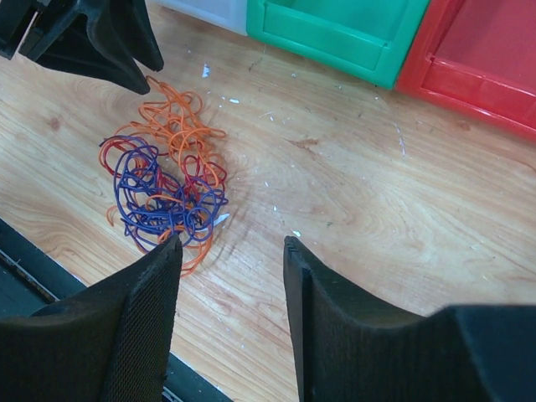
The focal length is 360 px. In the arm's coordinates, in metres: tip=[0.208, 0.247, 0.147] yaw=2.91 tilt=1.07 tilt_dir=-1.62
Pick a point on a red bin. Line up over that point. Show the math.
Red bin: at (506, 62)
Where the gripper would land: (294, 254)
Offset right in the picture ≈ 0.153 m
Offset up in the picture ≈ 0.132 m
Picture right, in the arm's axes = (cos(yaw), sin(yaw)) = (cos(2.91), sin(2.91)) = (-0.973, 0.230)
Picture up, in the arm's axes = (-sin(yaw), cos(yaw)) = (-0.230, -0.973)
Move = offset right * picture right + offset up * picture up = 0.153 * (-0.973, 0.230) + 0.132 * (-0.230, -0.973) = (-0.179, -0.093) m
New position = tip + move = (0.208, 0.247) + (-0.179, -0.093) = (0.029, 0.154) m
Distance to move = sqrt((-0.179)^2 + (-0.093)^2) = 0.202 m
Lined up to begin with (within 0.02 m)? 0.202 >= 0.02, so no
